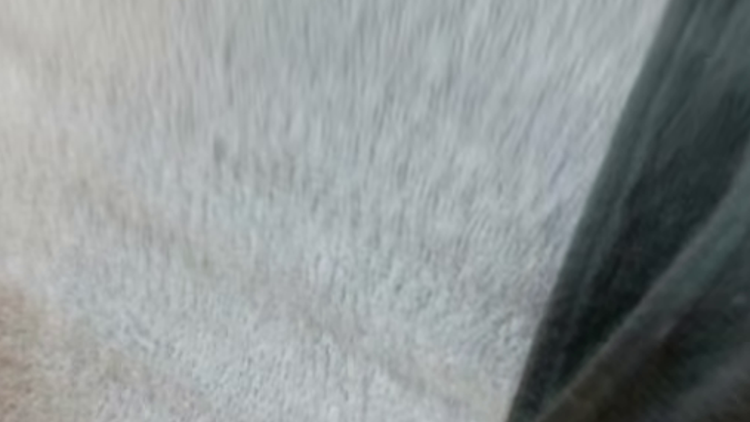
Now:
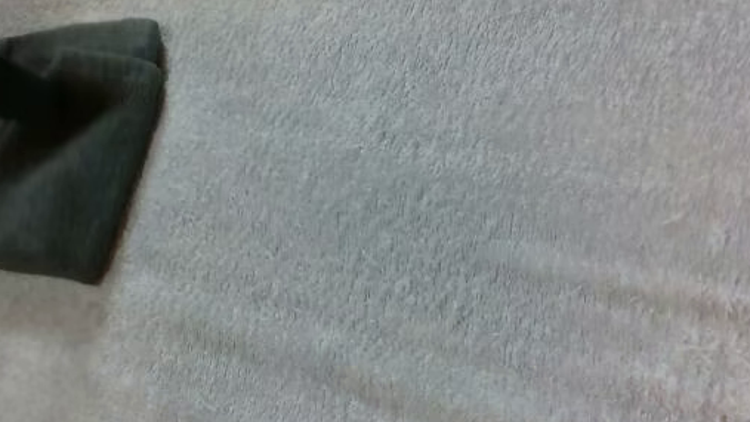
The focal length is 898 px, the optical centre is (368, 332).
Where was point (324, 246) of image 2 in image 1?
[315, 74]
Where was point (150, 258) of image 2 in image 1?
[16, 57]
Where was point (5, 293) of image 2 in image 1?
out of view
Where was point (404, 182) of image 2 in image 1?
out of view
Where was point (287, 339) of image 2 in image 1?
[258, 249]
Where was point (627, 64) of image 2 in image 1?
out of view
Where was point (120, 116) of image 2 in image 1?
out of view
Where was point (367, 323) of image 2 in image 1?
[400, 244]
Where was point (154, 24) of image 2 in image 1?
out of view
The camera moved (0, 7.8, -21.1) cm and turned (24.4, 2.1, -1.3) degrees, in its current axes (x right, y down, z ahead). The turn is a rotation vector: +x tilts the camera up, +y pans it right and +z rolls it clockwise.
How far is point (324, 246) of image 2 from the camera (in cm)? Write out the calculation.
Same point in image 1: (315, 74)
Lens distortion: small
Without the rotation = (315, 74) rotated by (-24.4, -2.1, 1.3) degrees = (285, 462)
Parallax in y = 462 - 246 = 216 px
Pixels from centre = 462 - 332 = 130 px
Depth = (focal length * move down - pixels from centre * move ahead) / parallax = (898 * 7.8 - 130 * (-21.1)) / 216 = (7004.4 - (-2743)) / 216 = 9747.4 / 216 = 45.1 cm
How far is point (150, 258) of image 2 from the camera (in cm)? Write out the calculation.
Same point in image 1: (16, 57)
Lens distortion: small
Without the rotation = (16, 57) rotated by (-24.4, -2.1, 1.3) degrees = (-7, 439)
Parallax in y = 439 - 258 = 181 px
Pixels from centre = 439 - 332 = 107 px
Depth = (focal length * move down - pixels from centre * move ahead) / parallax = (898 * 7.8 - 107 * (-21.1)) / 181 = (7004.4 - (-2257.7)) / 181 = 9262.1 / 181 = 51.2 cm
